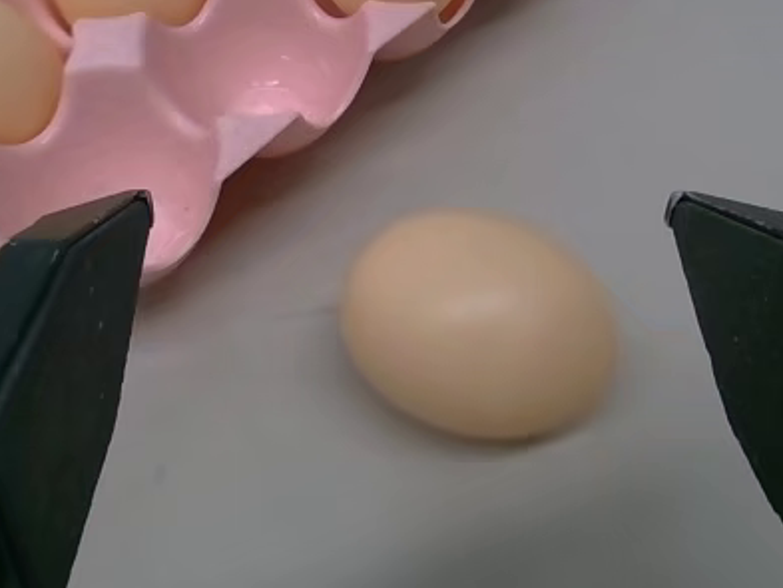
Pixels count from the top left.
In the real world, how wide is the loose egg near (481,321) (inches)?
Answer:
Approximately 1.9 in
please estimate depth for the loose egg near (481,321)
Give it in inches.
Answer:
Approximately 4.9 in
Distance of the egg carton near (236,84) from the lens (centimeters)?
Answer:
Approximately 18.5 cm
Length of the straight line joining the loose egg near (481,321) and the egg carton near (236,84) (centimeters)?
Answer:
Approximately 8.8 cm
